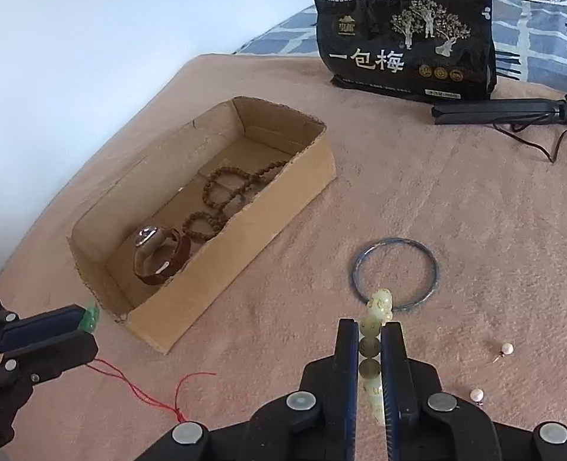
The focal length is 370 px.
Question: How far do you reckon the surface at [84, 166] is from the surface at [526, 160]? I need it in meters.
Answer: approximately 0.673 meters

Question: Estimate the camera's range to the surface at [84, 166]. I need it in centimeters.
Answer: approximately 58.2 centimeters

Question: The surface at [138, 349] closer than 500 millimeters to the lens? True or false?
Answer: true

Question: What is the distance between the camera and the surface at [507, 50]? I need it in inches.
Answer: approximately 20.2 inches

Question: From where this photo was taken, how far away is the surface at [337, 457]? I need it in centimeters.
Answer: approximately 6.6 centimeters

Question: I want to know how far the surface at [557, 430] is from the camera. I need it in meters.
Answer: approximately 0.053 meters

